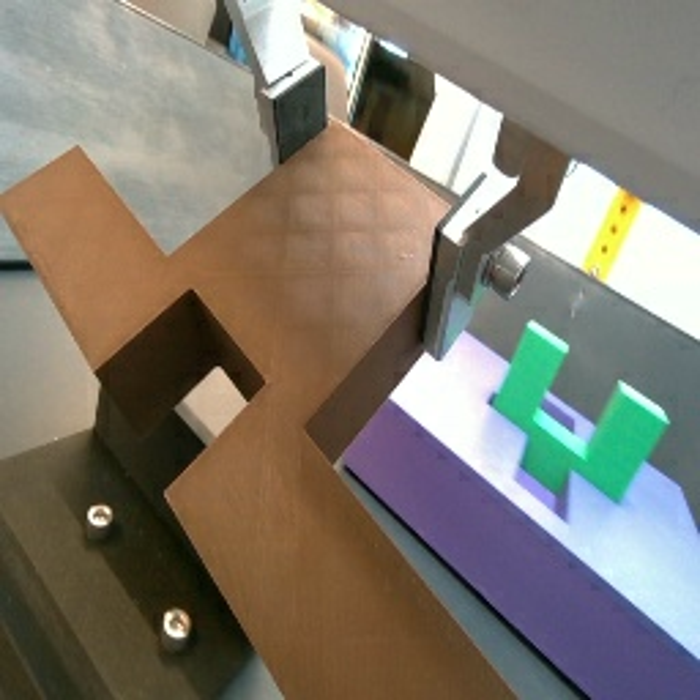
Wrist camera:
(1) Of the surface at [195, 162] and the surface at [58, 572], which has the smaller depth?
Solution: the surface at [58, 572]
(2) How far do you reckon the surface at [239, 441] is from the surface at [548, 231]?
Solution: ~117.5 cm
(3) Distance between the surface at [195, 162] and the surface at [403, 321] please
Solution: ~40.5 cm
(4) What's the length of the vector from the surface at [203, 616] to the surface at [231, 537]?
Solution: ~10.2 cm
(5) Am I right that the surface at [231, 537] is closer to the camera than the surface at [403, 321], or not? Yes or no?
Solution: yes
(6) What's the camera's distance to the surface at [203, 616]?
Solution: ~17.3 cm
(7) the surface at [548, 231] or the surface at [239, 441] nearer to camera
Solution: the surface at [239, 441]
